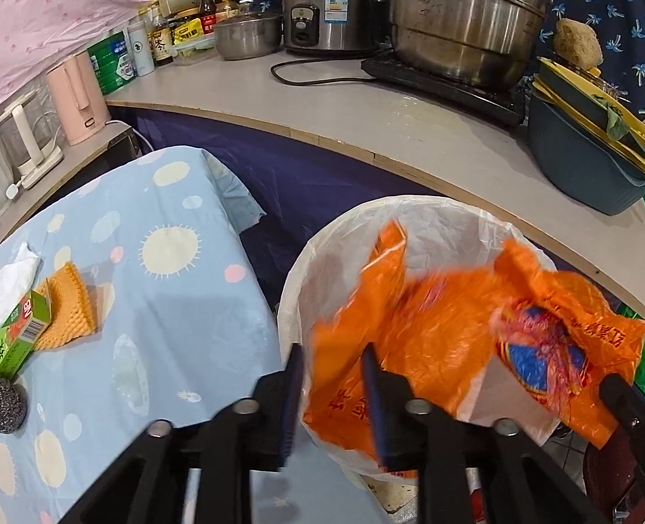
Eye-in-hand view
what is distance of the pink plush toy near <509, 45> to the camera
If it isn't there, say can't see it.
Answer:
can't see it
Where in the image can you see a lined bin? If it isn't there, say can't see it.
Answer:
<432, 212>
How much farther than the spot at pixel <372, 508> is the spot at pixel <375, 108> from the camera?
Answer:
It's 229 millimeters deeper.
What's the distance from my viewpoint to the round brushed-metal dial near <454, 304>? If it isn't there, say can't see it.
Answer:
can't see it
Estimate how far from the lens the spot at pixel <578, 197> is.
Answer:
The depth is 267 millimeters.
